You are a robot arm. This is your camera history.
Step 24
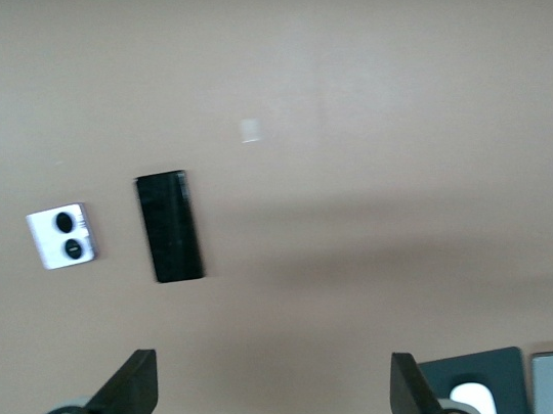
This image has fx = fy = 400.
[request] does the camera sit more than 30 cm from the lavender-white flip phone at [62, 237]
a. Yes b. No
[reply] a
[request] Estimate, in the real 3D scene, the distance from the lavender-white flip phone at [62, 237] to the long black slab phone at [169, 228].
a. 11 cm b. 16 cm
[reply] b
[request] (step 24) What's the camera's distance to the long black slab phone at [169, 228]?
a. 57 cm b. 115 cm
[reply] a
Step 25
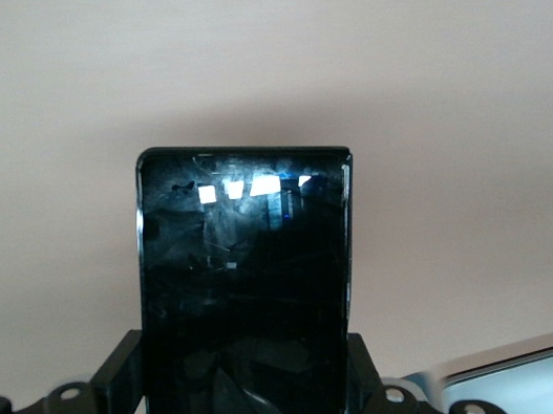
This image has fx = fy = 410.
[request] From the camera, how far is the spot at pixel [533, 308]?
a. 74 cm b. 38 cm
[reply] b
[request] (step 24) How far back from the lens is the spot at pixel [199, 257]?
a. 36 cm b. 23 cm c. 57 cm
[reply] c
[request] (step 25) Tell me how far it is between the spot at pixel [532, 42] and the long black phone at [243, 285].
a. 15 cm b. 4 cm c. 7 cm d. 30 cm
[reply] d
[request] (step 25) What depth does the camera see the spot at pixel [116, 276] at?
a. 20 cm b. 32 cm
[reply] b
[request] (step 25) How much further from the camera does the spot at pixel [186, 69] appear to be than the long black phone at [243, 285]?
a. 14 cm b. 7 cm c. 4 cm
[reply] a
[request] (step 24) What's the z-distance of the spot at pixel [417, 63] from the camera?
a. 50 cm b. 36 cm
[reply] a
